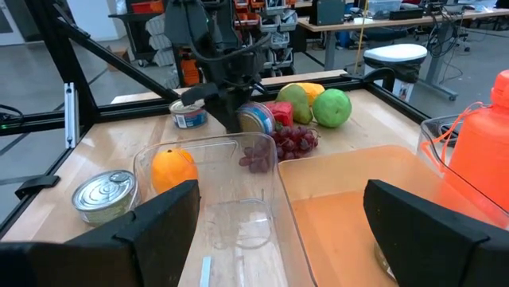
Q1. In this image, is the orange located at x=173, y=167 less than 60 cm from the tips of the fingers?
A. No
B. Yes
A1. B

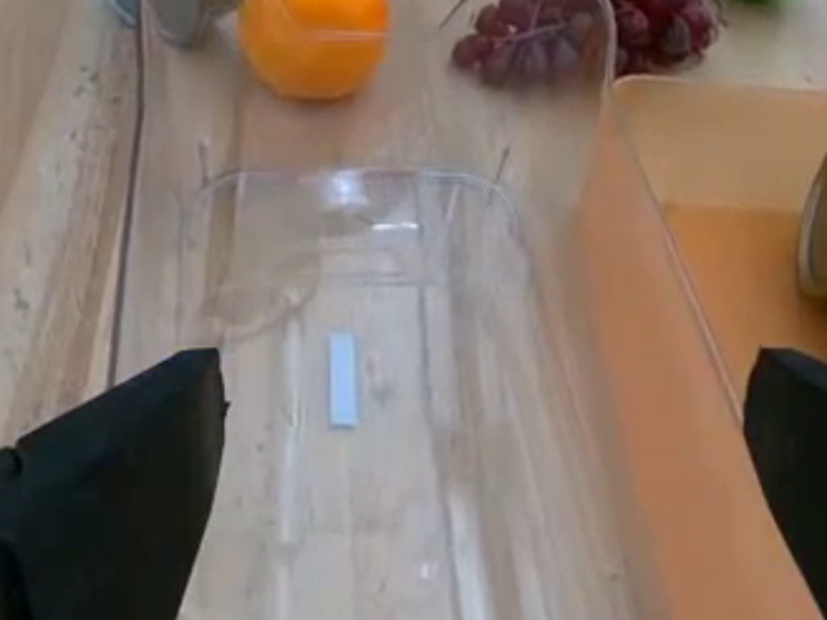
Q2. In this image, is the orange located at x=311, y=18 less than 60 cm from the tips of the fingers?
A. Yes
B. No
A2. A

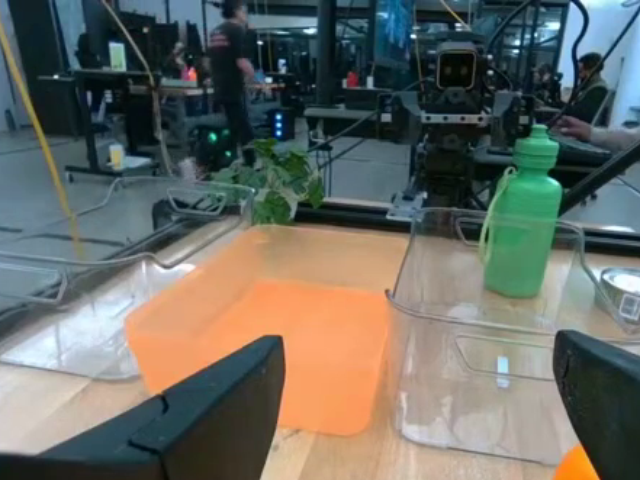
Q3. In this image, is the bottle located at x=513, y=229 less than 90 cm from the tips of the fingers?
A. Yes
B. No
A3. A

